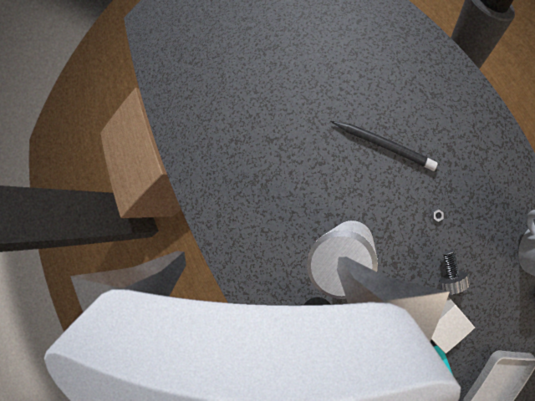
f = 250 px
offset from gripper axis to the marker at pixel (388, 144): 142 millimetres right and 70 millimetres up.
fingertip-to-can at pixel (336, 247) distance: 60 millimetres.
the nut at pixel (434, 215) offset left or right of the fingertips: 195 millimetres right.
